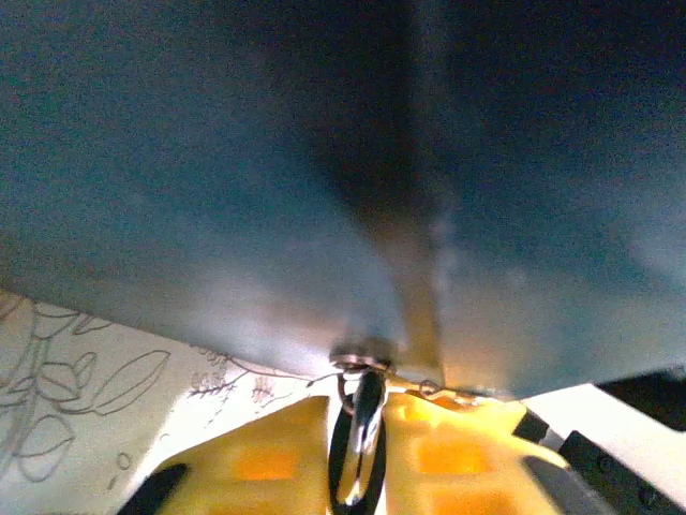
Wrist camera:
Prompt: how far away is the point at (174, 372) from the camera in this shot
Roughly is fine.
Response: Roughly 9 centimetres from the viewpoint.

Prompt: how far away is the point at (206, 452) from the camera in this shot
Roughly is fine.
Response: Roughly 7 centimetres from the viewpoint.

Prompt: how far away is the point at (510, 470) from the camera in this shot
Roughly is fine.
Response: Roughly 6 centimetres from the viewpoint.

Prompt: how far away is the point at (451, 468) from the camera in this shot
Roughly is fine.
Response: Roughly 6 centimetres from the viewpoint.

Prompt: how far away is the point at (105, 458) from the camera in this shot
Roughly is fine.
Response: Roughly 8 centimetres from the viewpoint.

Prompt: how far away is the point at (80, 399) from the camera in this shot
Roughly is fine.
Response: Roughly 7 centimetres from the viewpoint.

